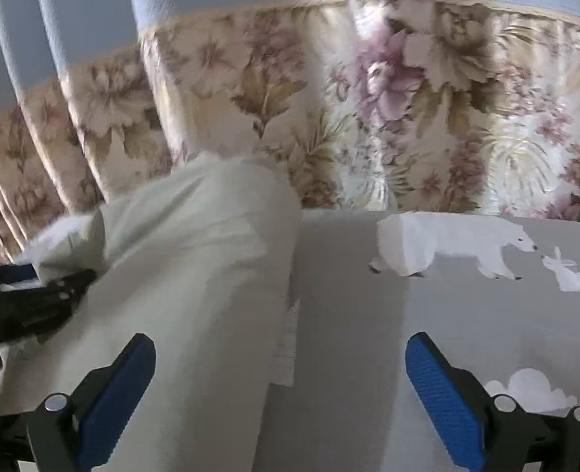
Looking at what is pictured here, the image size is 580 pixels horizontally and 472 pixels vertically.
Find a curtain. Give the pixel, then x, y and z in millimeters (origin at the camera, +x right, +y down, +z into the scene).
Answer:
[381, 87], at (105, -168, 327)

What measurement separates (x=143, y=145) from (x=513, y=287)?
21.53 inches

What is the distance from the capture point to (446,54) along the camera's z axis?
31.3 centimetres

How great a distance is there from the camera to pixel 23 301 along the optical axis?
0.150 metres

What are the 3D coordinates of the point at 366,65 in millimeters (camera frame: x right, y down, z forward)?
(89, -194, 323)

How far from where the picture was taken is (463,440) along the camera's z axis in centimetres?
6.3

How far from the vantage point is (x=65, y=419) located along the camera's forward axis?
0.186 ft

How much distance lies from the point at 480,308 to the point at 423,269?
0.217 ft

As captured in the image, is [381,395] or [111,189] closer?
[381,395]

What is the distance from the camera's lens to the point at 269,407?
0.192 m

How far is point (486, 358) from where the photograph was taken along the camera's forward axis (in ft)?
0.627

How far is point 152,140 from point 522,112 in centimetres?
56.8

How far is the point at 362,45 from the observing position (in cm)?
31.2

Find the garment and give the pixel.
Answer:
(194, 311)

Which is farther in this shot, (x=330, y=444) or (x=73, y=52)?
(x=73, y=52)

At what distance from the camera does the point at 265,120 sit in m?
0.415

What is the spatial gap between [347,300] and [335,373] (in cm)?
6.9

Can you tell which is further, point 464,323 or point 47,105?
point 47,105

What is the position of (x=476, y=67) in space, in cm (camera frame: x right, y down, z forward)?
(25.2, -22.7, 33.6)
